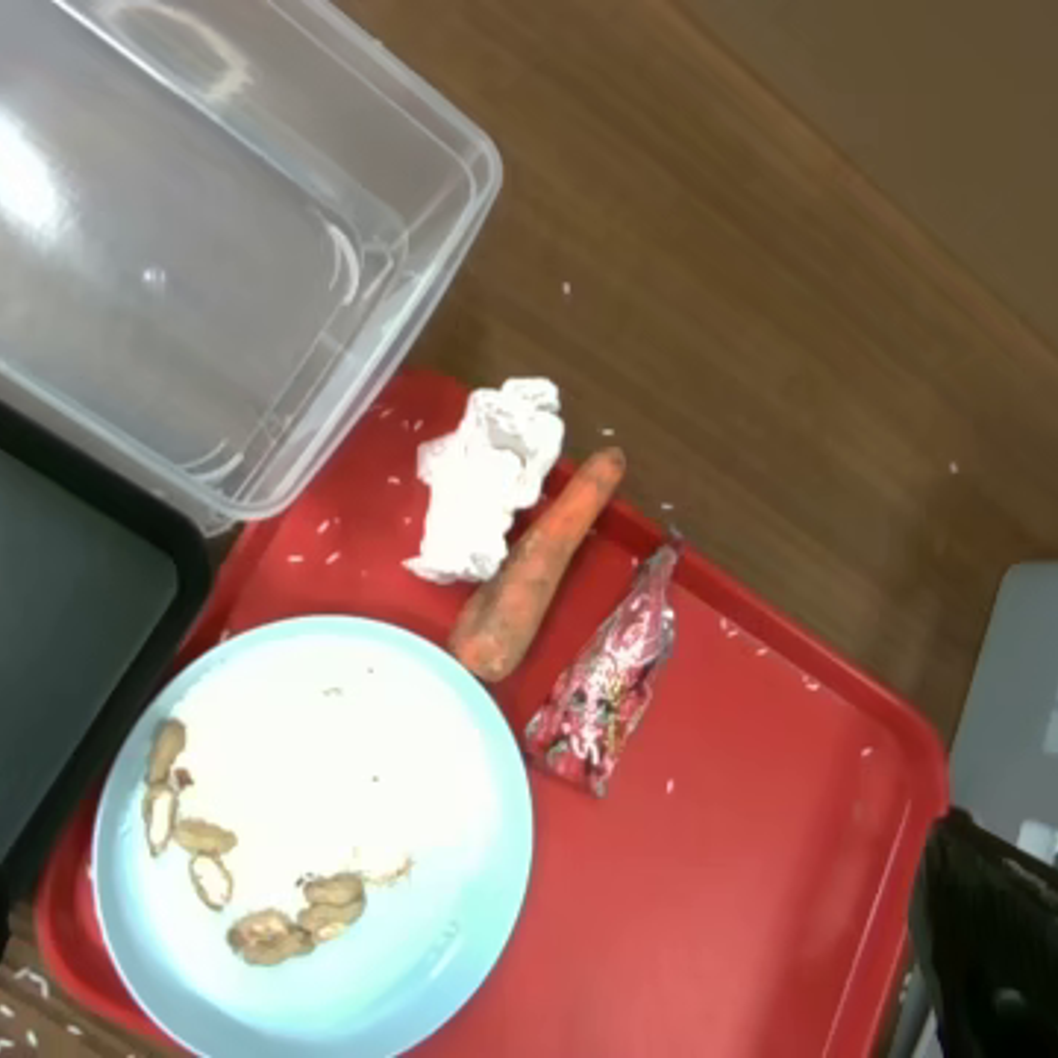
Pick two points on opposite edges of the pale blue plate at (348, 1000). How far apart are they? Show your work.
Actual span ≈ 18.4 cm
Edge pixels: (95, 837), (530, 837)
Apparent span = 530 - 95 = 435 px
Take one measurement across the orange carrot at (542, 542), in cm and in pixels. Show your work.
Actual span ≈ 11.8 cm
Edge pixels: (471, 672), (591, 456)
Apparent span = √((591 - 471)² + (672 - 456)²) = 247 px
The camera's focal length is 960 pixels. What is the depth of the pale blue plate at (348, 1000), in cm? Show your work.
Depth = focal length × actual span / apparent span = 960 × 18.4 / 435 = 40.6 cm
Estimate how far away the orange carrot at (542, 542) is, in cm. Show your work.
Depth = focal length × actual span / apparent span = 960 × 11.8 / 247 = 45.9 cm
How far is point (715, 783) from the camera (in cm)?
48.9
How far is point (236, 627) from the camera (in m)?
0.412
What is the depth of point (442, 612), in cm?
44.8
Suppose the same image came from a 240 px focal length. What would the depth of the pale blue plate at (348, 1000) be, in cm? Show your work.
Depth = focal length × actual span / apparent span = 240 × 18.4 / 435 = 10.2 cm
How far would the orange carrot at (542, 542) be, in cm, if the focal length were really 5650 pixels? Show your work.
Depth = focal length × actual span / apparent span = 5650 × 11.8 / 247 = 269.9 cm
